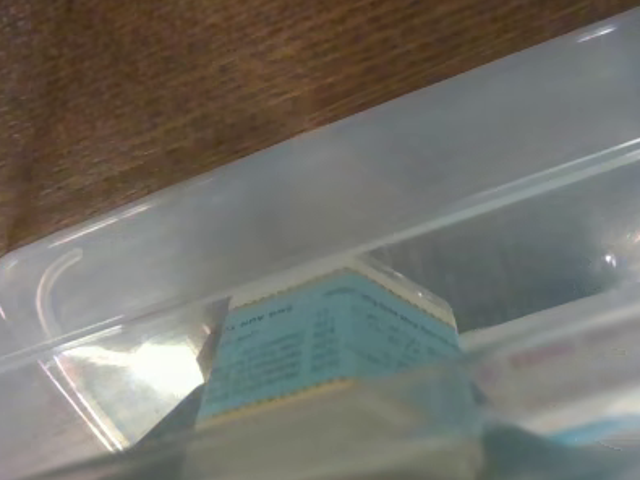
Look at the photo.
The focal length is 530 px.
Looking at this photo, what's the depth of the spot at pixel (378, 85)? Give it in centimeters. 11.4
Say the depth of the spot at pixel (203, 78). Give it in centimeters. 11.6
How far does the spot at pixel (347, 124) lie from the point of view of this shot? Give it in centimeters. 11.9
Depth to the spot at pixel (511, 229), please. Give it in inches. 5.1
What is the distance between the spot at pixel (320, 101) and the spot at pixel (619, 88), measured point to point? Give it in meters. 0.066
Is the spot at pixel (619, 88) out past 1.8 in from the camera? Yes
